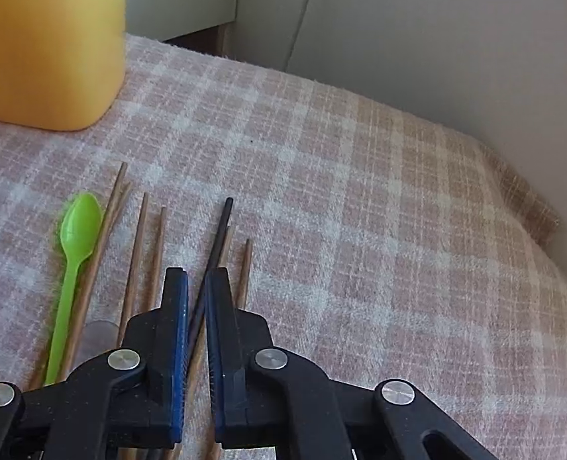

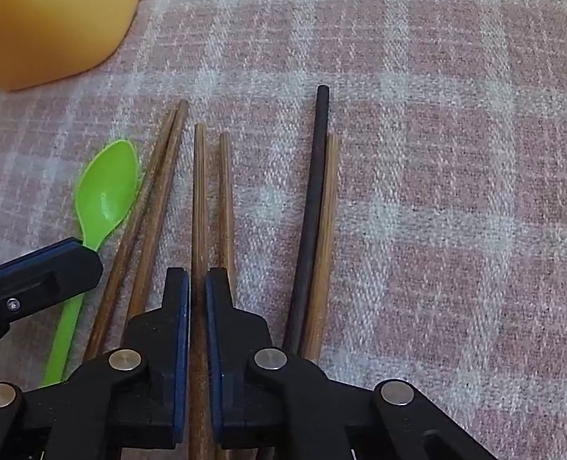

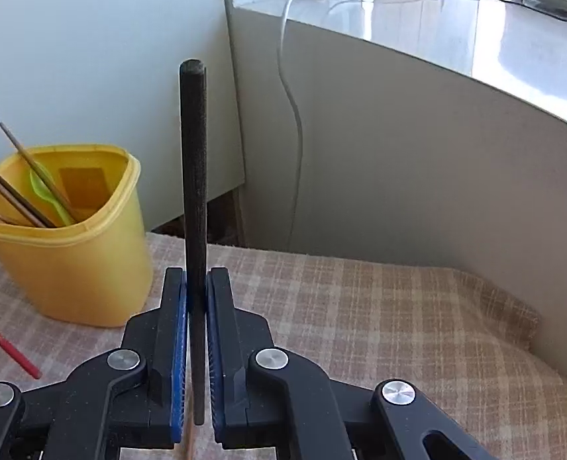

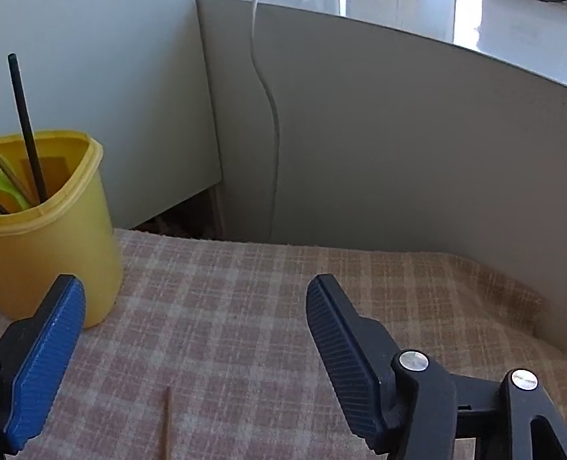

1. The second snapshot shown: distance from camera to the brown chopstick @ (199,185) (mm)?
148 mm
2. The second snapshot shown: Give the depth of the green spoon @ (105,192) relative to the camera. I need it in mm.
155 mm
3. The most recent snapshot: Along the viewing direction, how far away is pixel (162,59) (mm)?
492 mm
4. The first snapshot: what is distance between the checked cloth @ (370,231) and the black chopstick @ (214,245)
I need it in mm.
99 mm
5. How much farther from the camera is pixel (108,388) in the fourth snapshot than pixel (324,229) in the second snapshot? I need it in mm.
145 mm
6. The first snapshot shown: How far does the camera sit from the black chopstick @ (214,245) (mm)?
229 mm
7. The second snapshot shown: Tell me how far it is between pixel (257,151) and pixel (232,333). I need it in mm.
75 mm
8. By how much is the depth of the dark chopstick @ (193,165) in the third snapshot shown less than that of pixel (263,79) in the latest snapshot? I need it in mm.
359 mm
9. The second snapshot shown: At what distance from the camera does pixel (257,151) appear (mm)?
146 mm
